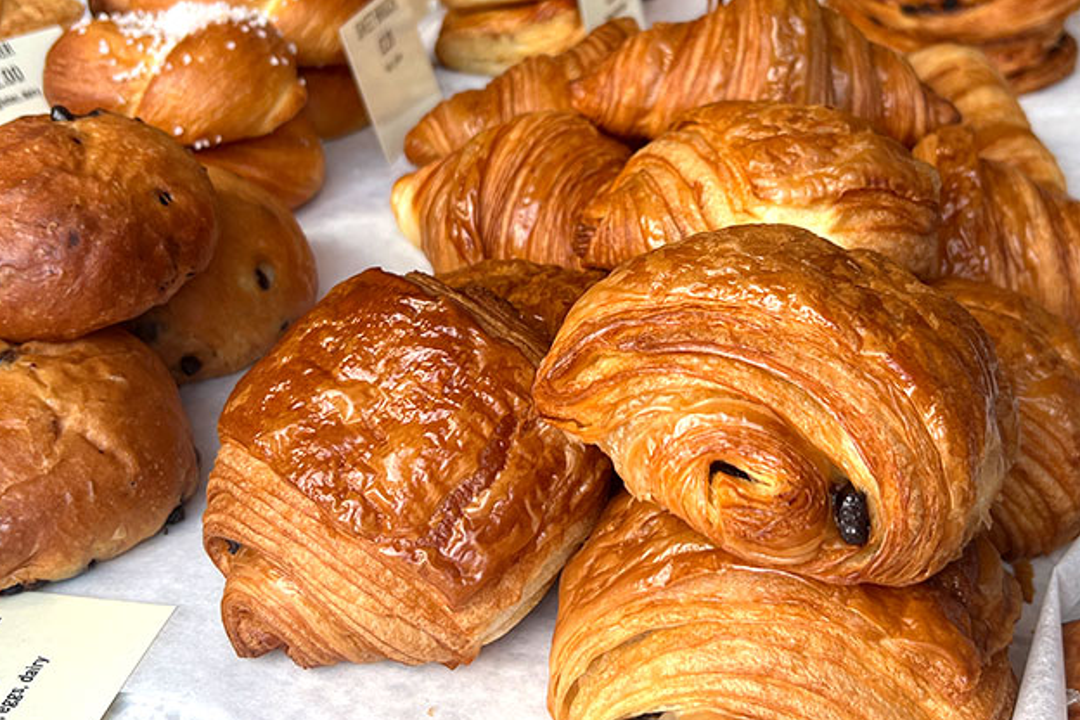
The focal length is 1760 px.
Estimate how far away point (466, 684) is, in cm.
41.5
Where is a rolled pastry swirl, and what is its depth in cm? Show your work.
Position in the image: (788, 402)
Edges: (566, 322), (1002, 475)
Span in the image = √((1002 − 566)² + (475 − 322)²) = 462 px
True span ≈ 9.2 cm
Depth = focal length × true span / span in the image = 1760 × 9.2 / 462 = 35.0 cm
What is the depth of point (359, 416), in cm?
39.5
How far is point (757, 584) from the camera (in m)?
0.361
